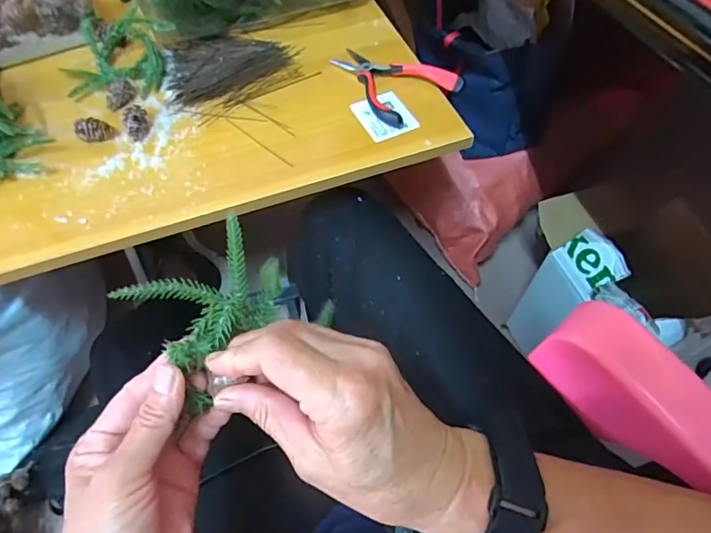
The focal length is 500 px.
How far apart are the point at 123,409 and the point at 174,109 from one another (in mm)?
351

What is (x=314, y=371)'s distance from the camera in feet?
0.704

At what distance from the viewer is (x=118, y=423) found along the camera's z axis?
0.252 metres

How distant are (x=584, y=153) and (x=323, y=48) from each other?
0.699 m

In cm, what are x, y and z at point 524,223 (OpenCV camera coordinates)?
(33.7, -8.6, 103.4)

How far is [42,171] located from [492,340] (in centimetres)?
45.1

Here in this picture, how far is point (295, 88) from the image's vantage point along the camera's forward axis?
0.520 m

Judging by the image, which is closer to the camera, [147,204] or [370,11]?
[147,204]

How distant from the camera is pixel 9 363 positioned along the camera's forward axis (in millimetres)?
644

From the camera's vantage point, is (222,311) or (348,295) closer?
(222,311)

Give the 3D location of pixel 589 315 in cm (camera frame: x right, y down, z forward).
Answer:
(17.4, 3.7, 39.0)

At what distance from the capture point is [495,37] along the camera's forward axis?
0.822m

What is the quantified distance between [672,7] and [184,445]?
1.337 feet

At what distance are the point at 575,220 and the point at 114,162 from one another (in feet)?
2.035

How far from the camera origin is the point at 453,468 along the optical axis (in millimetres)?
238

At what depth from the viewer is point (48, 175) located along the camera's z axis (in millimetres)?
455

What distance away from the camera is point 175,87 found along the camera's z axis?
51.9 centimetres

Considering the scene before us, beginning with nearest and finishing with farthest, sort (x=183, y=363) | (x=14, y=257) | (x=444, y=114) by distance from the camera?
(x=183, y=363) < (x=14, y=257) < (x=444, y=114)

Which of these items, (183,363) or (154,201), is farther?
(154,201)

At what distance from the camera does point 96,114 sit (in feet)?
1.638

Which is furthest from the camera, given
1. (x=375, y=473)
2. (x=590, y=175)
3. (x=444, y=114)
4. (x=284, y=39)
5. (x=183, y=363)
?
(x=590, y=175)

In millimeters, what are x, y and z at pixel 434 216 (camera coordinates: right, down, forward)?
(142, -91, 922)

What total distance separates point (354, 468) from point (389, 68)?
426 mm
